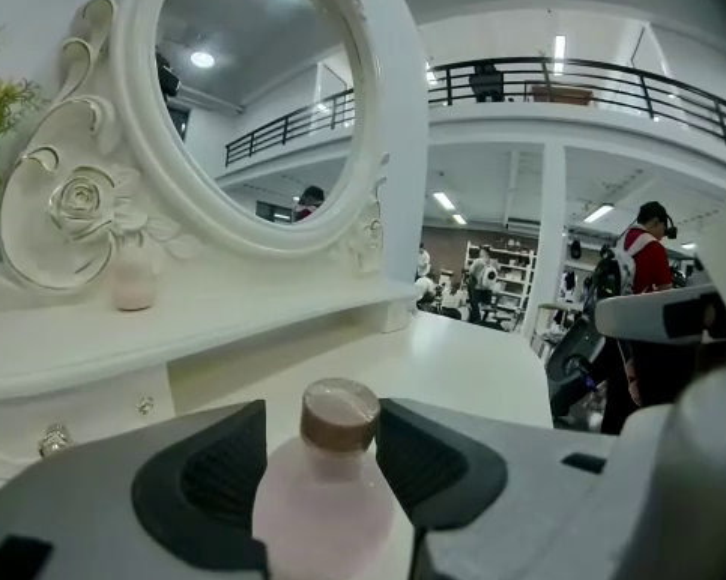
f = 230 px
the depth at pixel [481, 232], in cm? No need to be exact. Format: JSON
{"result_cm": 480}
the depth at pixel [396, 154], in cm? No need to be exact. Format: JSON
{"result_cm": 63}
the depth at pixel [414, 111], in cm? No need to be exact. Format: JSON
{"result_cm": 74}
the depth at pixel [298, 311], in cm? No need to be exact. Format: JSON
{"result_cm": 23}
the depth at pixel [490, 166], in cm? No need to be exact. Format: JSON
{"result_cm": 300}
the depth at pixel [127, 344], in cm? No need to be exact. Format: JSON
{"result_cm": 9}
